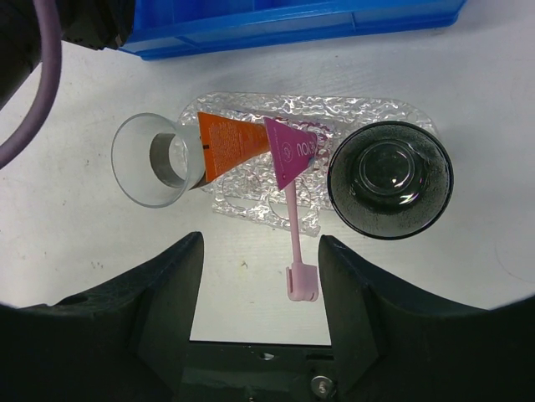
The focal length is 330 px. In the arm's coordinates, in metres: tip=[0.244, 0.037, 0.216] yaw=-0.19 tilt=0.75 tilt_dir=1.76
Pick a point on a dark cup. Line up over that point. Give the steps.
Dark cup: at (390, 172)
Going straight down, the gripper lands at: (313, 194)
Offset right in the picture ≈ 0.061 m
Offset up in the picture ≈ 0.017 m
Picture right, in the arm's axes = (cos(yaw), sin(yaw)) = (cos(-0.19), sin(-0.19)) = (0.982, -0.189)
Picture up, in the arm's axes = (-sin(yaw), cos(yaw)) = (0.189, 0.982)
Move = offset right * picture right + offset up * picture up = 0.061 * (0.982, -0.189) + 0.017 * (0.189, 0.982) = (0.063, 0.005) m
New position = tip + move = (0.244, 0.037) + (0.063, 0.005) = (0.307, 0.042) m
Distance to move = sqrt(0.063^2 + 0.005^2) = 0.063 m
Lined up already (within 0.02 m)? 0.063 >= 0.02, so no
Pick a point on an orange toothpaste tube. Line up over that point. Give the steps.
Orange toothpaste tube: at (231, 141)
Going straight down, the gripper lands at: (313, 194)
Offset right in the picture ≈ -0.055 m
Offset up in the picture ≈ 0.043 m
Picture right, in the arm's axes = (cos(yaw), sin(yaw)) = (cos(-0.19), sin(-0.19)) = (0.982, -0.189)
Picture up, in the arm's axes = (-sin(yaw), cos(yaw)) = (0.189, 0.982)
Move = offset right * picture right + offset up * picture up = -0.055 * (0.982, -0.189) + 0.043 * (0.189, 0.982) = (-0.046, 0.053) m
New position = tip + move = (0.244, 0.037) + (-0.046, 0.053) = (0.198, 0.090) m
Distance to move = sqrt((-0.046)^2 + 0.053^2) = 0.070 m
Lined up already (within 0.02 m)? 0.070 >= 0.02, so no
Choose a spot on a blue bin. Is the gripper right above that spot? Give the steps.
Blue bin: at (171, 28)
Going straight down, the gripper lands at: (313, 194)
Offset right in the picture ≈ -0.128 m
Offset up in the picture ≈ 0.140 m
Picture right, in the arm's axes = (cos(yaw), sin(yaw)) = (cos(-0.19), sin(-0.19)) = (0.982, -0.189)
Picture up, in the arm's axes = (-sin(yaw), cos(yaw)) = (0.189, 0.982)
Move = offset right * picture right + offset up * picture up = -0.128 * (0.982, -0.189) + 0.140 * (0.189, 0.982) = (-0.099, 0.162) m
New position = tip + move = (0.244, 0.037) + (-0.099, 0.162) = (0.145, 0.199) m
Distance to move = sqrt((-0.099)^2 + 0.162^2) = 0.190 m
Lined up (within 0.02 m)? 0.190 >= 0.02, so no
